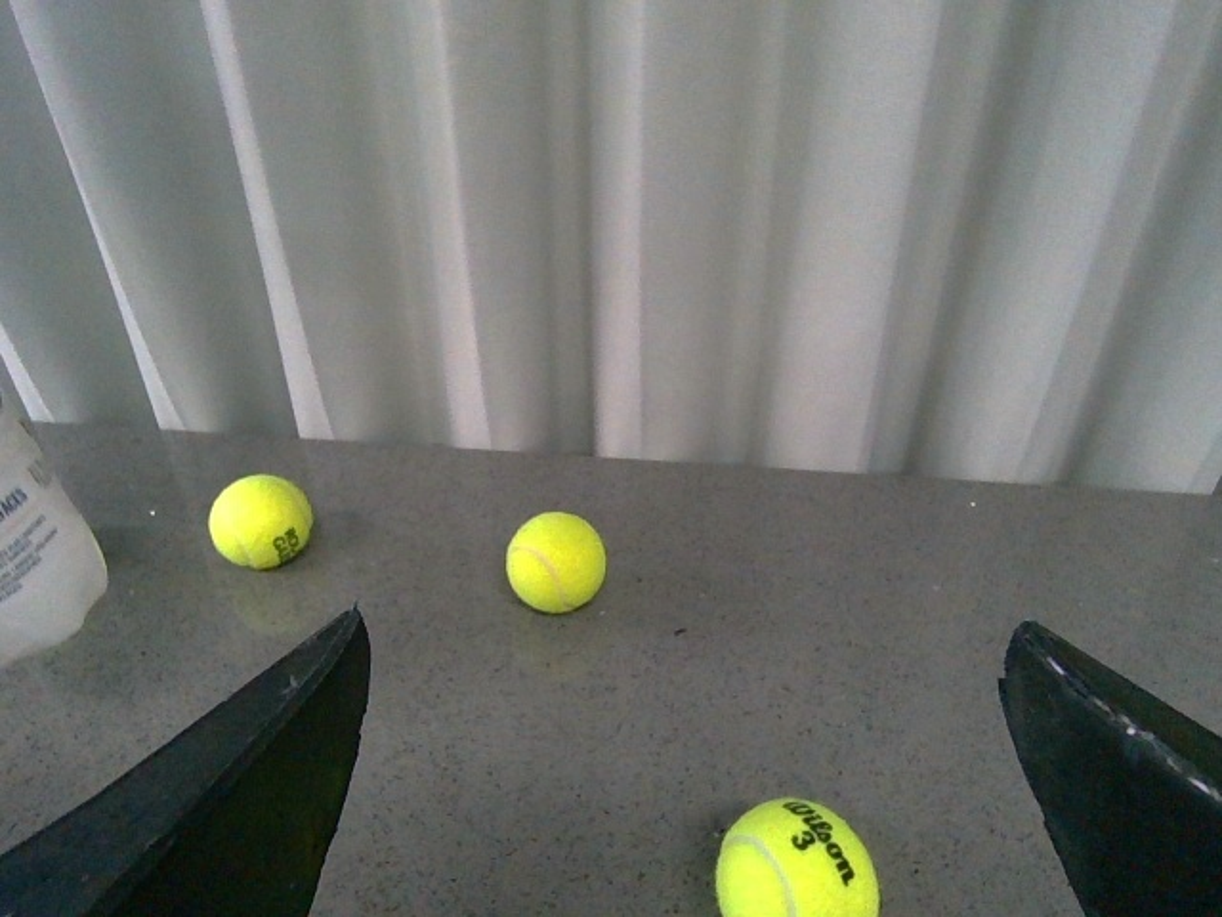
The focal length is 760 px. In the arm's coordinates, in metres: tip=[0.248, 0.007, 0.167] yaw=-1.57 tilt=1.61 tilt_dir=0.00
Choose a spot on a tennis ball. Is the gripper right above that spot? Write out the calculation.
Tennis ball: pixel (791, 858)
Where the gripper would land: below the image
Gap right in the image ≈ 0.059 m
Gap up in the image ≈ 0.118 m
Image right, in the arm's axes = (cos(yaw), sin(yaw)) = (cos(-1.57), sin(-1.57)) = (0.001, -1.000)
Image up, in the arm's axes = (-sin(yaw), cos(yaw)) = (1.000, 0.001)
Move = gap right × image right + gap up × image up = 0.059 × (0.001, -1.000) + 0.118 × (1.000, 0.001) = (0.118, -0.059) m
New position = tip + move = (0.248, 0.007) + (0.118, -0.059) = (0.366, -0.052) m
Distance to move = √(0.118² + (-0.059)²) = 0.132 m
Lined up (within 0.02 m)? 0.132 ≥ 0.02, so no
